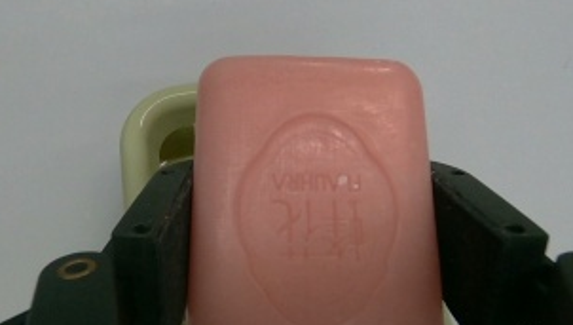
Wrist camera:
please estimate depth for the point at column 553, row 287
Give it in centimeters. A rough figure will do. The point at column 553, row 287 sits about 6 centimeters away.
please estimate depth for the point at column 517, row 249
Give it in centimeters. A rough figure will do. The point at column 517, row 249 sits about 7 centimeters away.
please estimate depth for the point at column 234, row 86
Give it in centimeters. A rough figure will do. The point at column 234, row 86 sits about 8 centimeters away.
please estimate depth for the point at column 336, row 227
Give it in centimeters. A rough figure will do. The point at column 336, row 227 sits about 7 centimeters away.
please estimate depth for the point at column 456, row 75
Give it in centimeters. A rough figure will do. The point at column 456, row 75 sits about 19 centimeters away.
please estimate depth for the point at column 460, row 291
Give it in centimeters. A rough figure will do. The point at column 460, row 291 sits about 8 centimeters away.
